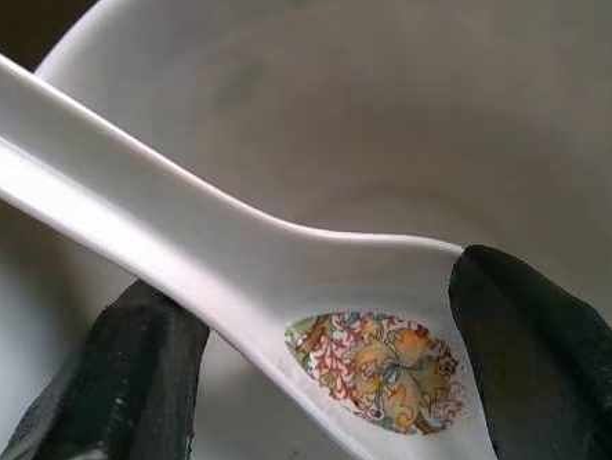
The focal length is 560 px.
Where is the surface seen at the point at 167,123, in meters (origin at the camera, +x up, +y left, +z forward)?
(0.020, 0.026, 0.104)

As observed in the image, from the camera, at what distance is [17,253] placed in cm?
8.7

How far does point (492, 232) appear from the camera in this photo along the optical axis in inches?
5.23

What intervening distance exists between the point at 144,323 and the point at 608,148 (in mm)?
99

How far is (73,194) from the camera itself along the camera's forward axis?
3.23 inches

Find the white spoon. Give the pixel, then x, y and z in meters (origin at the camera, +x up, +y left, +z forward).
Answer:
(188, 243), at (-0.002, 0.019, 0.091)

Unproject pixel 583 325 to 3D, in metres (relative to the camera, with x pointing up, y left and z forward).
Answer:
(-0.012, -0.035, 0.072)

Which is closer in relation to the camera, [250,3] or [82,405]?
[82,405]

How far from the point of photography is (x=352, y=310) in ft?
0.381

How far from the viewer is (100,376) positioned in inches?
2.51

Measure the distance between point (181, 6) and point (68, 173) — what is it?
0.034 meters

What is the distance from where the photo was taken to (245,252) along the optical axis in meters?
0.099

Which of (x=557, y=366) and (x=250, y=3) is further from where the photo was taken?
(x=250, y=3)

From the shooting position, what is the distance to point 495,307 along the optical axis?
0.087m

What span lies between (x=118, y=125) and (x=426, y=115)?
0.064 meters

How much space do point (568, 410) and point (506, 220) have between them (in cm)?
7.3

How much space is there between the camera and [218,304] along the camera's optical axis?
0.305 feet

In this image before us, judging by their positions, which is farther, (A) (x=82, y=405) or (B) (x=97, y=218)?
(B) (x=97, y=218)
